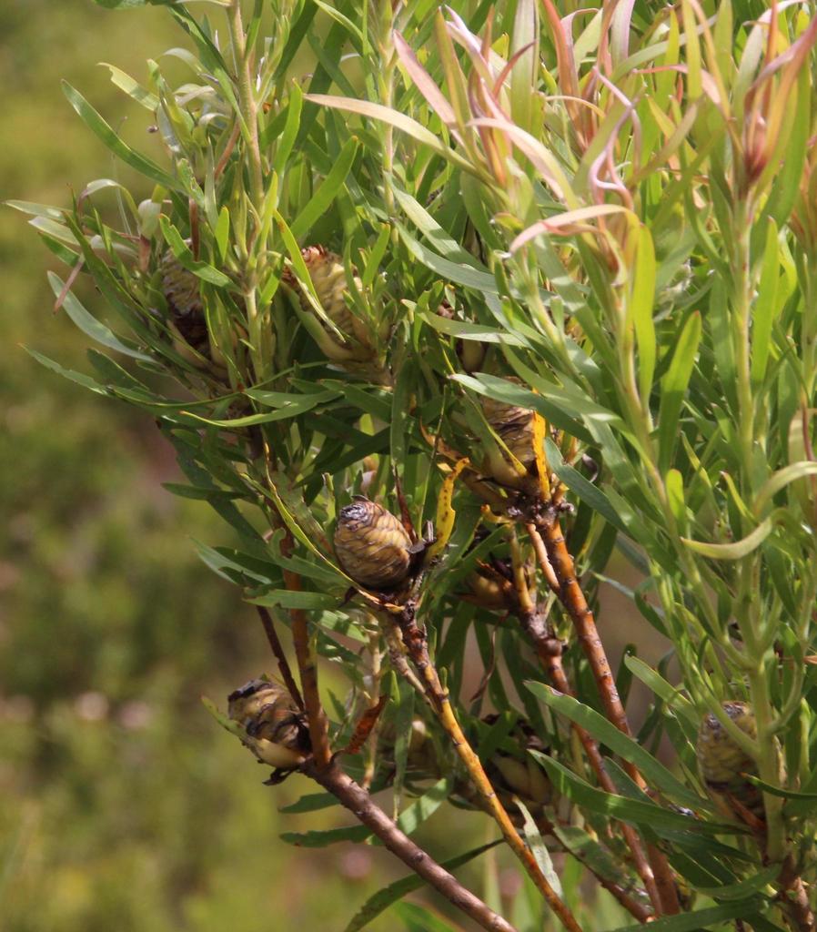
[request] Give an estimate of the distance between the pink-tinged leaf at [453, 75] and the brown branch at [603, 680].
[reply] It comes to 0.164m.
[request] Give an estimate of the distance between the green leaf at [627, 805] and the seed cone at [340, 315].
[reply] It comes to 0.142m.
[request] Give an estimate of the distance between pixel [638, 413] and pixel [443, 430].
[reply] It comes to 0.085m.
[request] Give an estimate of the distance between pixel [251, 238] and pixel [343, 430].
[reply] It comes to 0.061m.
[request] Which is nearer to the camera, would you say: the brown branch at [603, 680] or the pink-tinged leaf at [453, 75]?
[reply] The pink-tinged leaf is closest.
